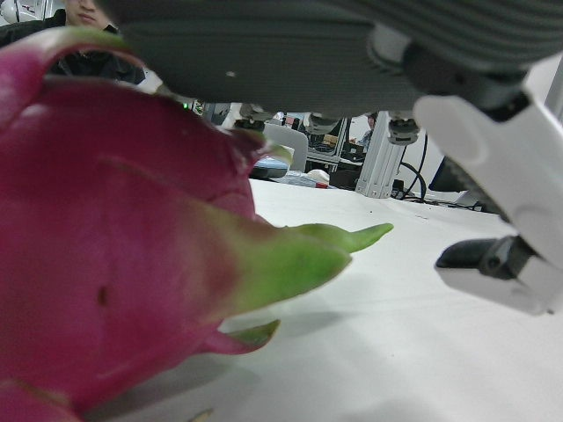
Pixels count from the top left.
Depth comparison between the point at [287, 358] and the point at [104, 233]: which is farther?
point at [287, 358]
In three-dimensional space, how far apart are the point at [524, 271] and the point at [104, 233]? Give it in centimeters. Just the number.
9.9
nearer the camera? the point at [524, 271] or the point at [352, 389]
point at [524, 271]
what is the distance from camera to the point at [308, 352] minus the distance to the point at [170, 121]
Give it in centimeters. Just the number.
8.9
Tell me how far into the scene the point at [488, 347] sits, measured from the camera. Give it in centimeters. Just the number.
25.3
